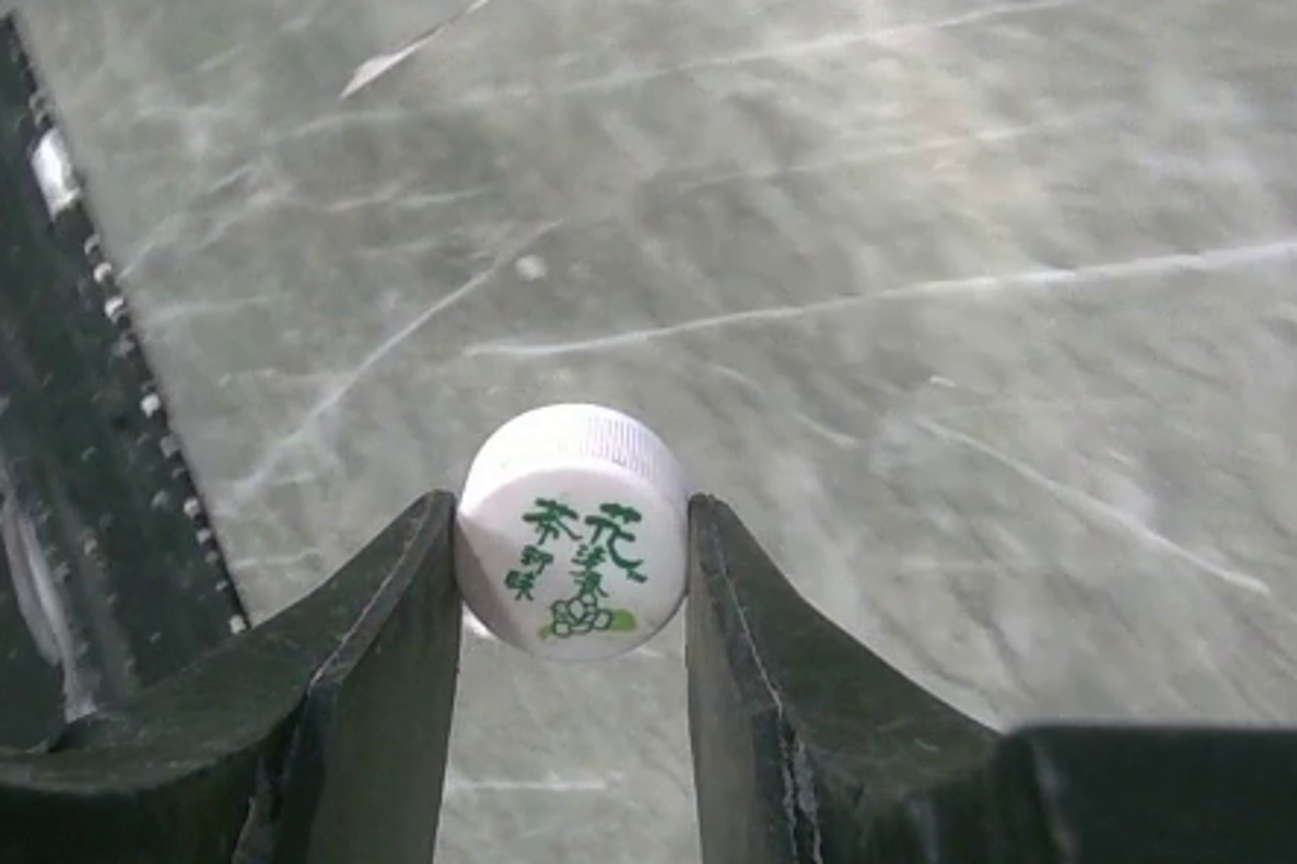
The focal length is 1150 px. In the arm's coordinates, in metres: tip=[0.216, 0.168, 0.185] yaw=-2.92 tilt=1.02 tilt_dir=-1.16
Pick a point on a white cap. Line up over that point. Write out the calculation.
White cap: pixel (575, 496)
Going straight down, the gripper lands at: (571, 523)
Error right in the image ≈ 0.005 m
Error up in the image ≈ 0.004 m
Image right, in the arm's axes = (cos(yaw), sin(yaw)) = (cos(-2.92), sin(-2.92)) = (-0.976, -0.220)
Image up, in the arm's axes = (-sin(yaw), cos(yaw)) = (0.220, -0.976)
Move = error right × image right + error up × image up = 0.005 × (-0.976, -0.220) + 0.004 × (0.220, -0.976) = (-0.004, -0.005) m
Goal = tip + move = (0.216, 0.168) + (-0.004, -0.005) = (0.212, 0.163) m
Length of the move = √((-0.004)² + (-0.005)²) = 0.006 m
Lined up already (within 0.02 m)? 0.006 < 0.02, so yes
